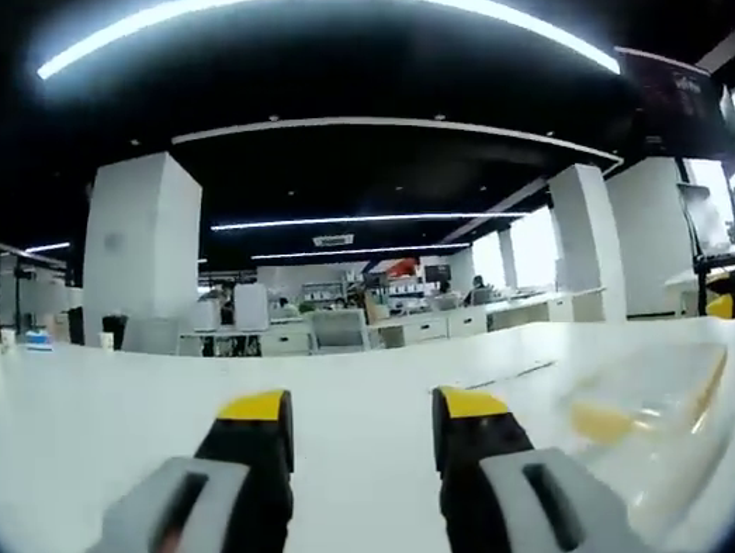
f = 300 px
Prompt: What's the distance to the surface at (x=191, y=342) from the camera position (m)? Reply in plain English.
Response: I'd estimate 2.47 metres.

Prompt: I want the one farther from the camera, the surface at (x=215, y=42) or the surface at (x=231, y=127). Reply in plain English.
Response: The surface at (x=231, y=127) is more distant.

Prompt: Can you estimate how far the surface at (x=378, y=268) is from the surface at (x=149, y=331) (m)? Reply in plain English.
Response: Best guess: 3.99 metres.

Prompt: Say whether the surface at (x=378, y=268) is located less than 2.5 metres from the camera that shot this. Reply YES or NO.
Response: NO

Prompt: The surface at (x=545, y=151) — depth (m)? Reply in plain English.
Response: Roughly 3.33 metres.

